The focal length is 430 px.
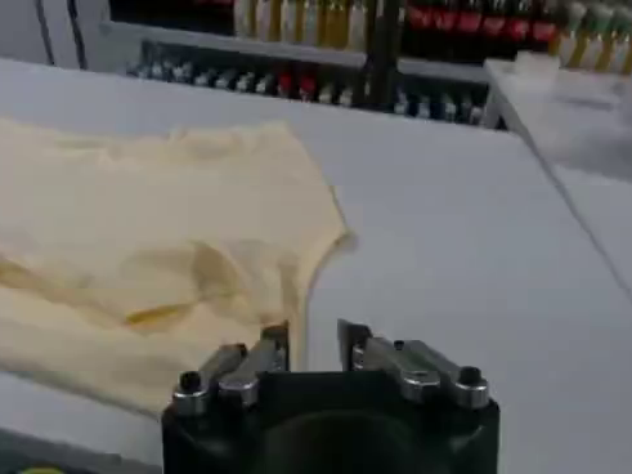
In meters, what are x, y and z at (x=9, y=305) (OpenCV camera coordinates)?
(-0.216, 0.048, 0.291)

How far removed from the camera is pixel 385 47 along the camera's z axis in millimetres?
1241

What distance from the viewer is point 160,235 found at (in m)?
0.376

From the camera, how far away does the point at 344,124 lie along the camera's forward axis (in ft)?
2.119

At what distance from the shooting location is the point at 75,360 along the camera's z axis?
26.0cm

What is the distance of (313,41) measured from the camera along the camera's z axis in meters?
1.356

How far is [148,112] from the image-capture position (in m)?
0.607

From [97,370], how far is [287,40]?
1.312 meters

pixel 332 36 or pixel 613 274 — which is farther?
pixel 332 36

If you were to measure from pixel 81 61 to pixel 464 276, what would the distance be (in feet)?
4.815

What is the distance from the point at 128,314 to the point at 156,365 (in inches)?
1.99

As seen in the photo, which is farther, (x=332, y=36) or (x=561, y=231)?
(x=332, y=36)

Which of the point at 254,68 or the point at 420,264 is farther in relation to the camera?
the point at 254,68

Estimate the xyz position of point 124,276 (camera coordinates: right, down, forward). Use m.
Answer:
(-0.149, 0.030, 0.326)

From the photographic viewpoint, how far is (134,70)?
151.2cm

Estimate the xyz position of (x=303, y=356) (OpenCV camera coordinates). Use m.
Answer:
(-0.009, 0.080, 0.285)

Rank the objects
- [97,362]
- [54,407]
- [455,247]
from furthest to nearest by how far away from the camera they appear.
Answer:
1. [455,247]
2. [97,362]
3. [54,407]

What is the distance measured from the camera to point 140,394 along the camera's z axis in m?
0.245

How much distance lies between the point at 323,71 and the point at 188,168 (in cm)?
118.0

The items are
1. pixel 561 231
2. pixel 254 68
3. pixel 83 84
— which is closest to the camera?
pixel 561 231

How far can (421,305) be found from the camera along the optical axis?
0.338 metres

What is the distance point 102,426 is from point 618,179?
666mm

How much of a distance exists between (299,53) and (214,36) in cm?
27.5
